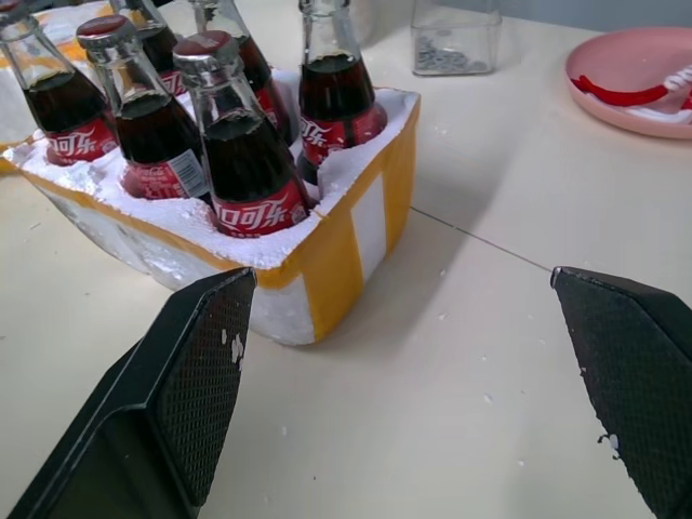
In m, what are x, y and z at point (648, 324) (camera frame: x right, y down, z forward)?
(0.050, 0.011, 0.069)

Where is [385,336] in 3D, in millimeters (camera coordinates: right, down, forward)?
(30, 52, 289)

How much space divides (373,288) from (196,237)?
5.47 inches

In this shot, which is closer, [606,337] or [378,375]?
[606,337]

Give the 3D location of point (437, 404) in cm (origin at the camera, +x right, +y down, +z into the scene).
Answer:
(5.8, 8.7, 25.5)

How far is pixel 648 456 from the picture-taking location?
6.8cm

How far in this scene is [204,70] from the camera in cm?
17.8

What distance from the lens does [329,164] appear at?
0.248 metres

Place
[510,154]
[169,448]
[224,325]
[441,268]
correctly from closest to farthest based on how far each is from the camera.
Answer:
[169,448] → [224,325] → [441,268] → [510,154]

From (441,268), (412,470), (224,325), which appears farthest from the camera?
(441,268)

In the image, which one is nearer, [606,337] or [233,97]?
[606,337]

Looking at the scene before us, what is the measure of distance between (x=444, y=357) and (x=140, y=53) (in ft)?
0.824

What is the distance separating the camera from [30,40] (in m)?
0.258

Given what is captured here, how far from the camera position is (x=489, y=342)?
0.915 feet

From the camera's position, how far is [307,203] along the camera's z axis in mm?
240

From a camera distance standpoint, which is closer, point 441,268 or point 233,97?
point 233,97

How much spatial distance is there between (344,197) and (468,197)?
0.176 m

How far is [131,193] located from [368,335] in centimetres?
17.7

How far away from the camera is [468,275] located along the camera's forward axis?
0.316 meters

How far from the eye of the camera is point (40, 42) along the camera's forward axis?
0.862ft

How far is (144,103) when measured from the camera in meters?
0.237

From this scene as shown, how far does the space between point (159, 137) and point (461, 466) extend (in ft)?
0.818

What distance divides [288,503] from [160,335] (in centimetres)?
19.9
